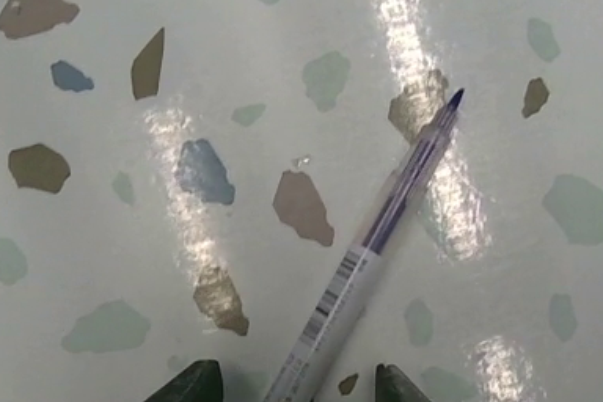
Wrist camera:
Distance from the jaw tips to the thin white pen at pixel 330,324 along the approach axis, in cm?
About 1.3cm, forward only.

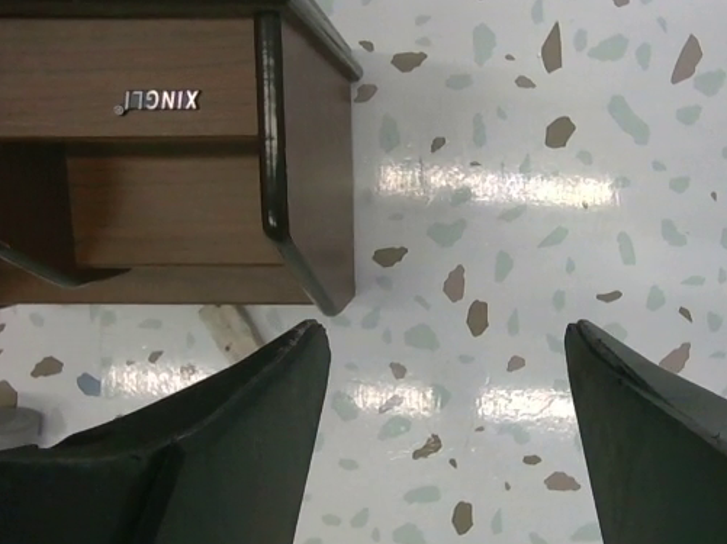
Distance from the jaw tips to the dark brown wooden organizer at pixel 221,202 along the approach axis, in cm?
About 8.4cm, forward only.

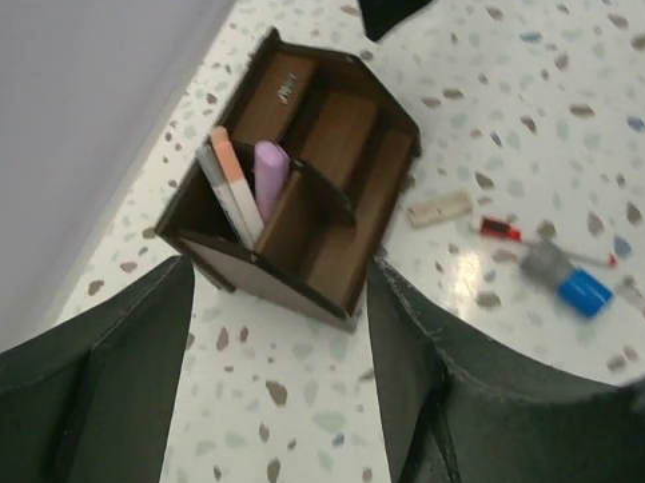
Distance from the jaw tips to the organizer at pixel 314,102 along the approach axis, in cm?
About 26.2cm, forward only.

